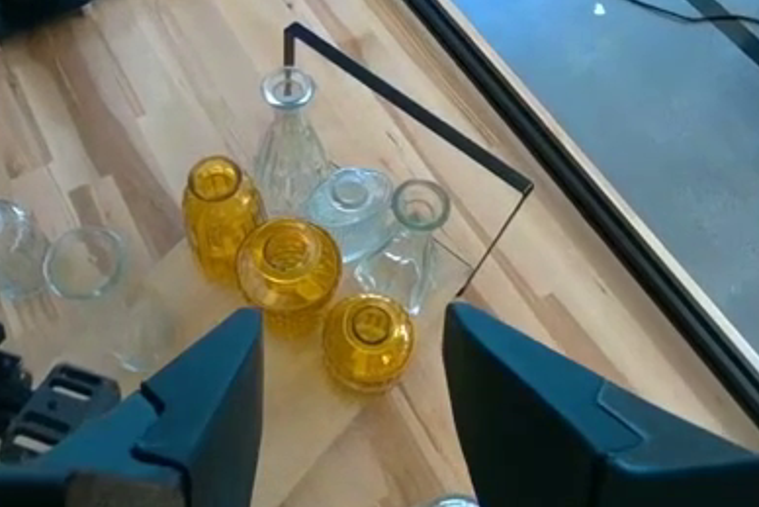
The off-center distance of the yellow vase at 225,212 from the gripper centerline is 6 cm left.
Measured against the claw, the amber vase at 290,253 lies left.
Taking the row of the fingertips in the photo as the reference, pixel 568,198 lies above it.
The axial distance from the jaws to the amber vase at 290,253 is 29 cm.
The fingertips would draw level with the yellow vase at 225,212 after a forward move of 31 cm.
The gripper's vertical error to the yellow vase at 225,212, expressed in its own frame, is 9 cm down.
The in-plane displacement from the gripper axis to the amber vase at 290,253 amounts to 1 cm left and 11 cm down.
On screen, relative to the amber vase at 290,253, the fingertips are lower.
